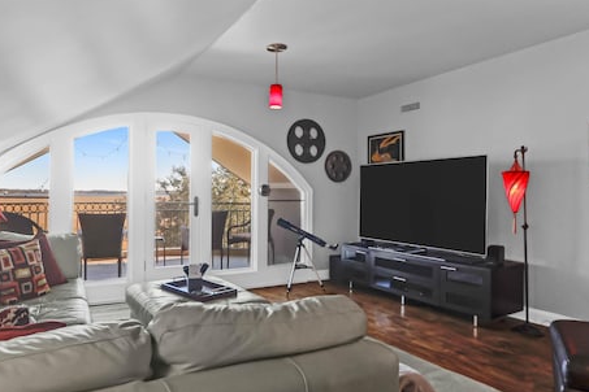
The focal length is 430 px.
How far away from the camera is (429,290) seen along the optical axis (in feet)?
14.2

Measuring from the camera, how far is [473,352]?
332 centimetres

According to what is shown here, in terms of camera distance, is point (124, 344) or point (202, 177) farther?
point (202, 177)

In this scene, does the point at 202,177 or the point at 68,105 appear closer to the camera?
the point at 68,105

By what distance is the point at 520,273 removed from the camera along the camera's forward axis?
4051mm

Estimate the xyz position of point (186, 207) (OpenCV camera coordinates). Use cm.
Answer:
(-125, 13, 485)

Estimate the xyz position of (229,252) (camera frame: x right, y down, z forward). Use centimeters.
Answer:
(-81, 69, 523)

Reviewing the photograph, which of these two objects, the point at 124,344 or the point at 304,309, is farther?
the point at 304,309

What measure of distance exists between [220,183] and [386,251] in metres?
2.06

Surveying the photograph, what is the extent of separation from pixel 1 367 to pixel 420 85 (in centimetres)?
515

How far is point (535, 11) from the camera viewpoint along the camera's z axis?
11.1ft

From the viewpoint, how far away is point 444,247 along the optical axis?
439 cm

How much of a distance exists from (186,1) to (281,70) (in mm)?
2651

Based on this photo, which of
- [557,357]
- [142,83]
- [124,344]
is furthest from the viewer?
[142,83]

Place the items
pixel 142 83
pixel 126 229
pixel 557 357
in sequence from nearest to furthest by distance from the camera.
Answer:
pixel 557 357 < pixel 142 83 < pixel 126 229

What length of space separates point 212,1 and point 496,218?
3507 millimetres

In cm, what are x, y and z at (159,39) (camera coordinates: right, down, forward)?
(-83, -95, 255)

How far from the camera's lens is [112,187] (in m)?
4.47

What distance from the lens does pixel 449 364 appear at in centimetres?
306

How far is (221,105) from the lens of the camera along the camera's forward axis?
5047 mm

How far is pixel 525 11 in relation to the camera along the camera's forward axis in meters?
3.38

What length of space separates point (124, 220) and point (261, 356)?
12.4 ft

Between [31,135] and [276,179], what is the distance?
2.82 m
